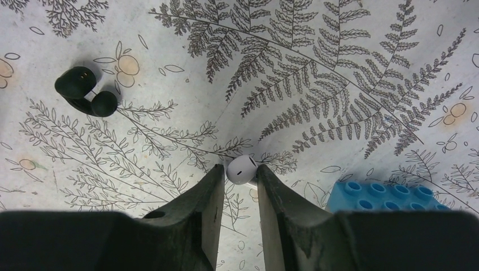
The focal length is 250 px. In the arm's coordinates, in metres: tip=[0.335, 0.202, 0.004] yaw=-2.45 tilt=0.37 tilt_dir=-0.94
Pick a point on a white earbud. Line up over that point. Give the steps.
White earbud: at (242, 169)
Spot straight below the gripper: (240, 168)
Gap right in the image ~ 0.001 m
Gap up in the image ~ 0.002 m
Image right, in the arm's axes = (cos(yaw), sin(yaw)) = (cos(-2.45), sin(-2.45)) = (-0.770, -0.638)
Image up, in the arm's axes = (-sin(yaw), cos(yaw)) = (0.638, -0.770)
Move = gap right * image right + gap up * image up = 0.001 * (-0.770, -0.638) + 0.002 * (0.638, -0.770) = (0.001, -0.002) m
Target = tip + move = (0.335, 0.202) + (0.001, -0.002) = (0.336, 0.200) m
Length of the move = sqrt(0.001**2 + (-0.002)**2) = 0.002 m
Lined up before the move (within 0.02 m)? 0.002 < 0.02, so yes
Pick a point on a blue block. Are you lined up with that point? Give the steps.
Blue block: at (363, 197)
Spot straight below the gripper: (240, 168)
Gap right in the image ~ 0.075 m
Gap up in the image ~ -0.015 m
Image right, in the arm's axes = (cos(yaw), sin(yaw)) = (cos(-2.45), sin(-2.45)) = (-0.770, -0.638)
Image up, in the arm's axes = (-sin(yaw), cos(yaw)) = (0.638, -0.770)
Move = gap right * image right + gap up * image up = 0.075 * (-0.770, -0.638) + (-0.015) * (0.638, -0.770) = (-0.067, -0.036) m
Target = tip + move = (0.335, 0.202) + (-0.067, -0.036) = (0.268, 0.166) m
Length of the move = sqrt((-0.067)**2 + (-0.036)**2) = 0.076 m
Lined up (within 0.02 m)? 0.076 >= 0.02, so no
